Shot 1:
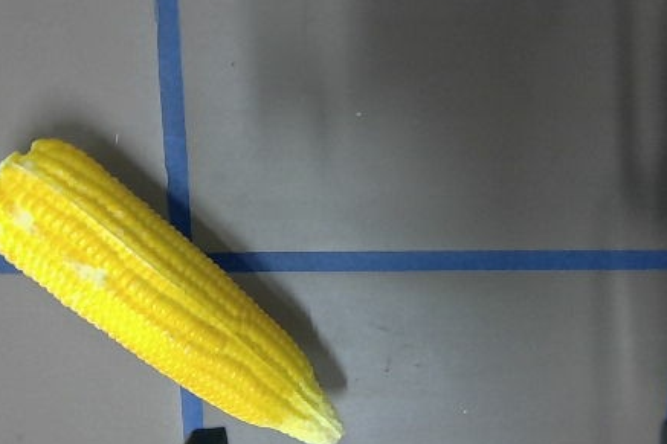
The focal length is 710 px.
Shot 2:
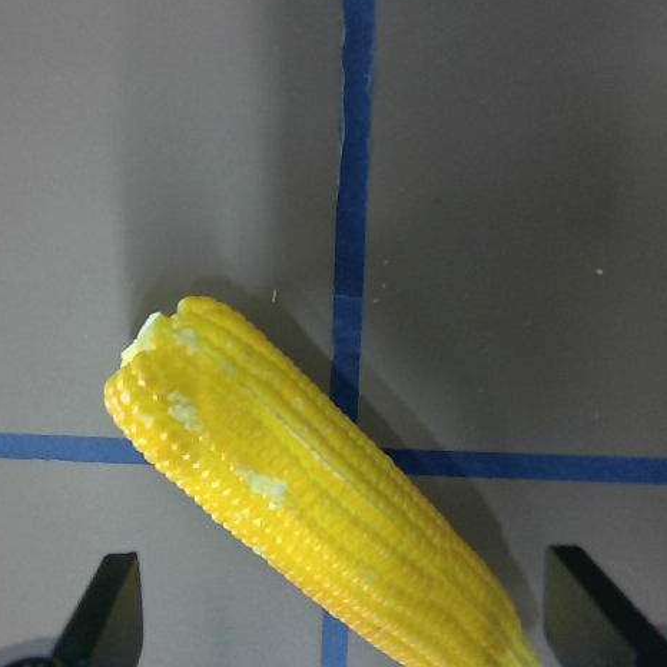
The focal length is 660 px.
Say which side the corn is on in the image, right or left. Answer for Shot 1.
left
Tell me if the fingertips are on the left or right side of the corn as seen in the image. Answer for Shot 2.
right
